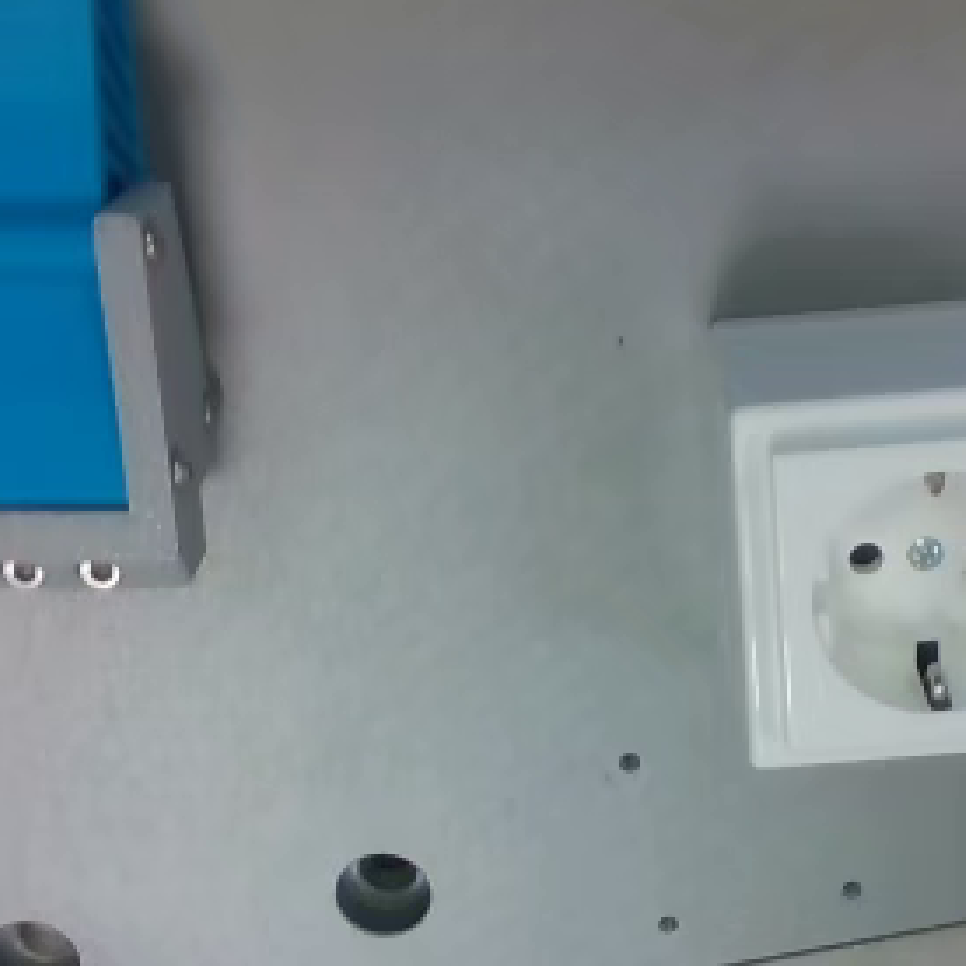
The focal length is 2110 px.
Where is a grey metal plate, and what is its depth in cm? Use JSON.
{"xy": [484, 145], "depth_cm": 34.2}
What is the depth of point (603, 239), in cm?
35.0
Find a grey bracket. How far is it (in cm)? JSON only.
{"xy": [152, 540], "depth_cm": 33.1}
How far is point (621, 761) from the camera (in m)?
0.395
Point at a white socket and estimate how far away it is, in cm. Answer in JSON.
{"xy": [936, 460], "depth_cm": 31.4}
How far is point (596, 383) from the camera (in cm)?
36.1
